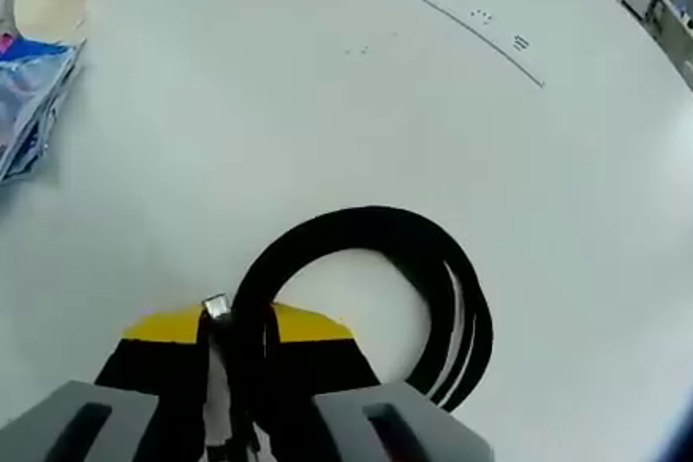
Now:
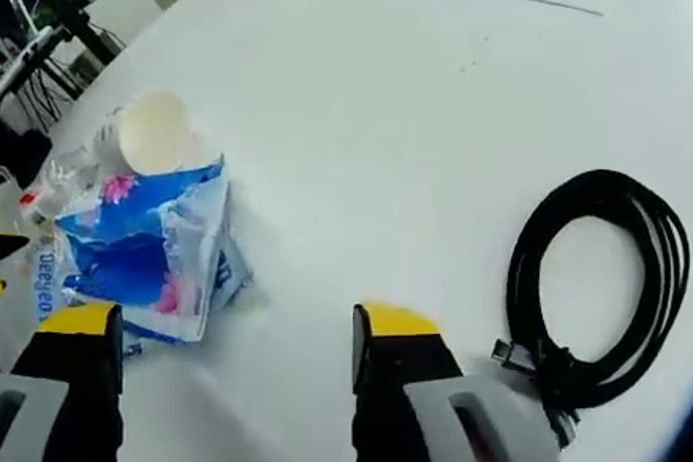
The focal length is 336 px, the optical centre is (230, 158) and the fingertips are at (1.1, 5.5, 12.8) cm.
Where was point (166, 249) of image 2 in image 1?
out of view
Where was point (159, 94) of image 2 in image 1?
out of view
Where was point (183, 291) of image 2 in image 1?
out of view
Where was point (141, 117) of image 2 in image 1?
out of view
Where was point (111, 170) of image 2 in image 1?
[8, 26]
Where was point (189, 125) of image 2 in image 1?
[84, 5]
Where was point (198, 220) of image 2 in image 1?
[26, 87]
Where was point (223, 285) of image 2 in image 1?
[27, 152]
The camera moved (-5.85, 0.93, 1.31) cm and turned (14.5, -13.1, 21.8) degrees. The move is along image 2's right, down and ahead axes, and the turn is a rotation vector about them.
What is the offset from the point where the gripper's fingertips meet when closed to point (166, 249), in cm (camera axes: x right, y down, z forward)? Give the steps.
Match in image 1: out of view, so can't triangulate
Depth ≈ 15.1 cm
Right of the camera ≈ -3.0 cm
Down from the camera ≈ 4.3 cm
Offset = (right, down, depth) - fingertips = (-3.0, 4.3, 15.1) - (1.1, 5.5, 12.8) = (-4.1, -1.2, 2.3) cm
Between the fingers? no
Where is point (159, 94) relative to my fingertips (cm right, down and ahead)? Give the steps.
Match in image 1: out of view, so can't triangulate
Depth ≈ 26.8 cm
Right of the camera ≈ -5.9 cm
Down from the camera ≈ -5.3 cm
Offset = (right, down, depth) - fingertips = (-5.9, -5.3, 26.8) - (1.1, 5.5, 12.8) = (-7.0, -10.8, 14.0) cm
Between the fingers? no
